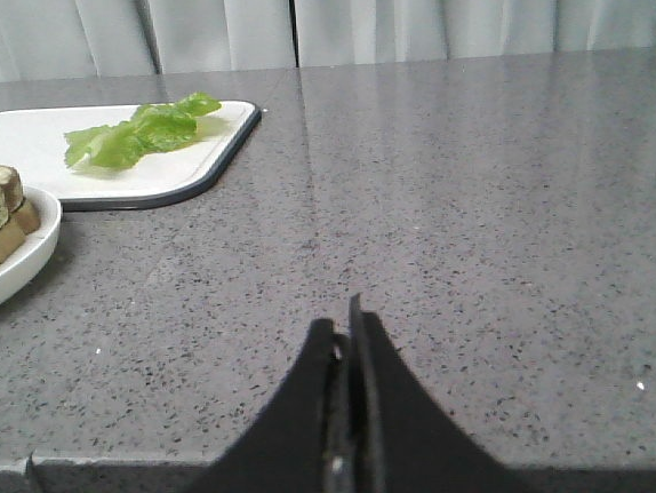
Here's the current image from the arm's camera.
I need the approach-axis distance from the fingertips to the plate at x=10, y=276. Give it in m. Number only.
0.153
Tell me the distance between the camera and the lettuce at x=160, y=127. Give it in m. Number only.
0.477
Which way to the plate at x=10, y=276 from the tool tip, left or right?
left
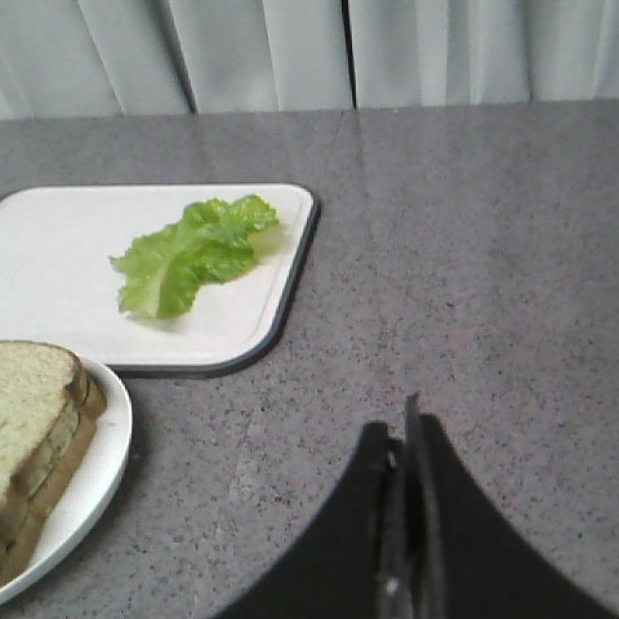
I need the approach-axis distance from the fingertips to the lettuce. Give it in m. Number only.
0.376
Tell me the distance between the camera and the plate at x=94, y=482. Give it in m. Number only.
0.355
Which way to the plate at x=94, y=482 from the tool tip, left or right?
left
